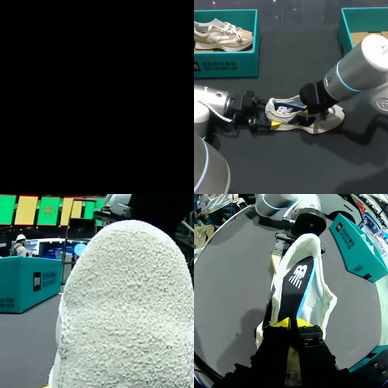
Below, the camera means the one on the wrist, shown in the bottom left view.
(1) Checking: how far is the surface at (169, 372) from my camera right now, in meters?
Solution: approx. 0.058 meters
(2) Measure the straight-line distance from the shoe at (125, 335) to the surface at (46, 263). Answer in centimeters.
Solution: approx. 54.5 centimeters
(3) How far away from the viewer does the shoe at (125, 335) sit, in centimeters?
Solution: approx. 6.5 centimeters
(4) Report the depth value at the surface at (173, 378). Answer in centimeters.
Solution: approx. 5.7 centimeters
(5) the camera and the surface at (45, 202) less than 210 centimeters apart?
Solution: no
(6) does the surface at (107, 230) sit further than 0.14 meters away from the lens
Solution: no
